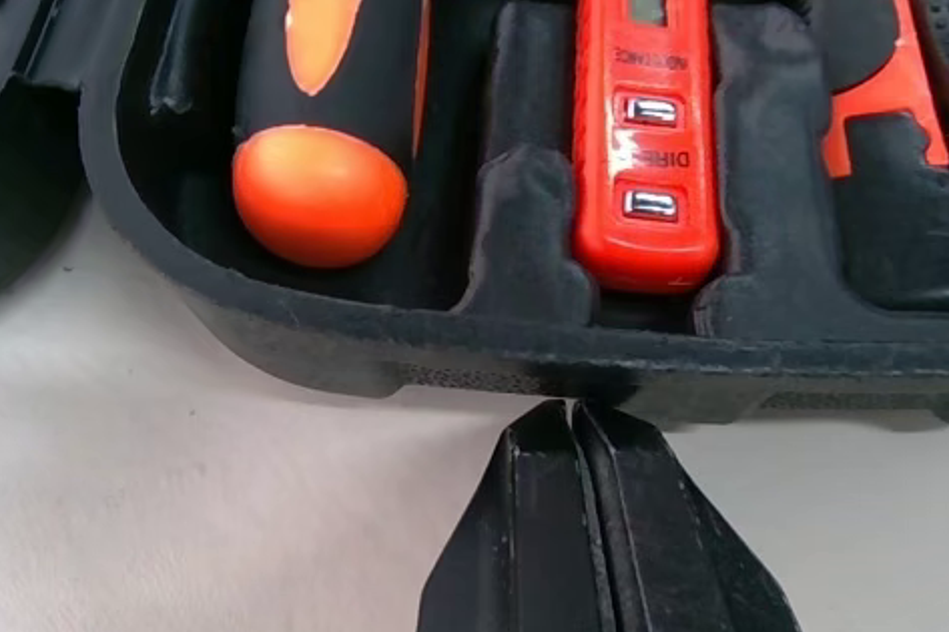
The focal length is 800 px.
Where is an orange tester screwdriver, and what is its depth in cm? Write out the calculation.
Location: (336, 45)
Edge pixels: (241, 76), (423, 90)
Size in the image = √((423 − 241)² + (90 − 76)²) = 183 px
True size ≈ 2.4 cm
Distance = focal length × true size ÷ size in the image = 800 × 2.4 ÷ 183 = 10.5 cm
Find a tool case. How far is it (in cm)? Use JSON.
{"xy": [55, 49], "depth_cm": 10.0}
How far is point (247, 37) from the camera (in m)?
0.103
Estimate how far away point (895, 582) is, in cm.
10.2
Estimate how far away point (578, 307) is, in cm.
9.5
